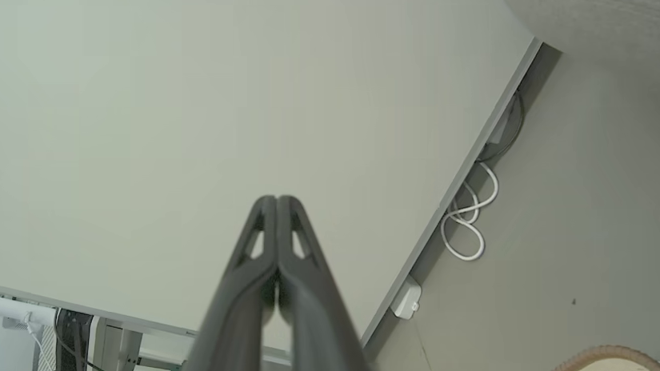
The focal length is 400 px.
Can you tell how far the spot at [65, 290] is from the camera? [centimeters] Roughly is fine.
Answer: 86 cm
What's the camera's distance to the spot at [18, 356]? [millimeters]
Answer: 1169 mm
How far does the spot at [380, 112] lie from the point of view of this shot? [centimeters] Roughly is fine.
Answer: 75 cm
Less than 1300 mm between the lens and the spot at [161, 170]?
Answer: Yes
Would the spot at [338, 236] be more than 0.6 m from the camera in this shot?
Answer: Yes
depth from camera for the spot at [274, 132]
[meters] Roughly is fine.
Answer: 0.74 m
